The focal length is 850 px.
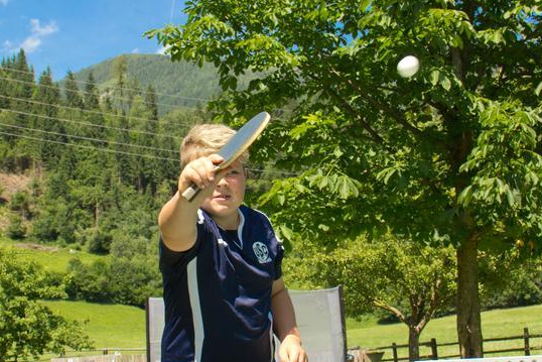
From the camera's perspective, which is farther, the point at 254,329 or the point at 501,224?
the point at 501,224

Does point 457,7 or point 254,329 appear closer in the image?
point 254,329

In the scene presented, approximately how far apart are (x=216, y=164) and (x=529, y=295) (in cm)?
6719

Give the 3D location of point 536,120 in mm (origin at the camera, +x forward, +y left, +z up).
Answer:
(11152, -3407, 768)

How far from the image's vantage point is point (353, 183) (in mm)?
11488

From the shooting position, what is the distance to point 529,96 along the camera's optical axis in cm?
1266

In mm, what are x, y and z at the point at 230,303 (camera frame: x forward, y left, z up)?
(3145, 153, -455)

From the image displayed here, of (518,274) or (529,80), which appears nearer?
(529,80)

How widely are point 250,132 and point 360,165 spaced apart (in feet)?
31.6

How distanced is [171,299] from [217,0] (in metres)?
10.1

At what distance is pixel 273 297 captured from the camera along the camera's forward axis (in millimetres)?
3551

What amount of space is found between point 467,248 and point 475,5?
12.2 ft

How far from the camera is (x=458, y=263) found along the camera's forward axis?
43.2 feet

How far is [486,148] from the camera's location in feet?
35.7

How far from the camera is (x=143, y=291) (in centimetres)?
7509

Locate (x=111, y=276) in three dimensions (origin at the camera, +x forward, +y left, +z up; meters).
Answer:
(75.84, 14.41, -8.64)

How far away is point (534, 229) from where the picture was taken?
11.4 meters

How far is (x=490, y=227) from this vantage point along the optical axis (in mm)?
12572

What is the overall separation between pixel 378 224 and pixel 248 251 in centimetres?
938

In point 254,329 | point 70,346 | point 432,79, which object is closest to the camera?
point 254,329

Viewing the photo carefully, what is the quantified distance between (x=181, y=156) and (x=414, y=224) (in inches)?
368

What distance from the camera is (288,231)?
1188 centimetres

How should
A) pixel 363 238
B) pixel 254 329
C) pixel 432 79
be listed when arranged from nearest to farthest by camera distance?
1. pixel 254 329
2. pixel 432 79
3. pixel 363 238
